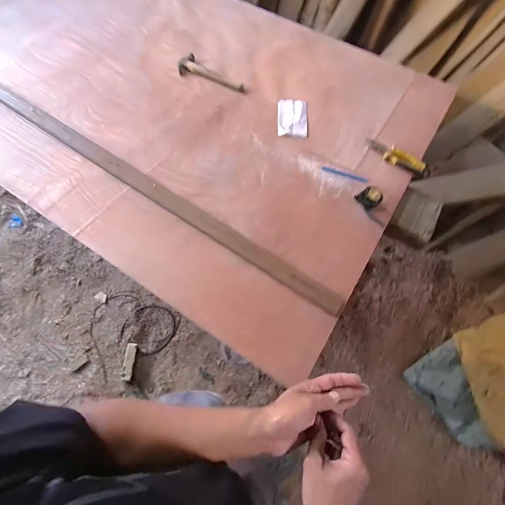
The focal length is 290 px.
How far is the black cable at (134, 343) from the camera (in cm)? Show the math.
Edges: (125, 291), (125, 383)
Actual size parallel to the image plane ~ 45.6 cm
Apparent size = 383 - 291 = 92 px
Depth = focal length * actual size / apparent size = 290 * 45.6 / 92 = 143.7 cm
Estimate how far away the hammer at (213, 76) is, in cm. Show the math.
Edges: (177, 66), (244, 86)
Actual size parallel to the image plane ~ 24.9 cm
Apparent size = sqrt((244 - 177)**2 + (86 - 66)**2) = 70 px
Depth = focal length * actual size / apparent size = 290 * 24.9 / 70 = 103.2 cm
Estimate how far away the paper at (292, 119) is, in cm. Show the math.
Edges: (292, 99), (292, 137)
Actual size parallel to the image plane ~ 12.6 cm
Apparent size = 137 - 99 = 38 px
Depth = focal length * actual size / apparent size = 290 * 12.6 / 38 = 96.2 cm
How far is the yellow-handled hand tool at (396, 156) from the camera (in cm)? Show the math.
Edges: (367, 141), (425, 171)
Actual size parallel to the image plane ~ 20.4 cm
Apparent size = sqrt((425 - 367)**2 + (171 - 141)**2) = 65 px
Depth = focal length * actual size / apparent size = 290 * 20.4 / 65 = 91.0 cm
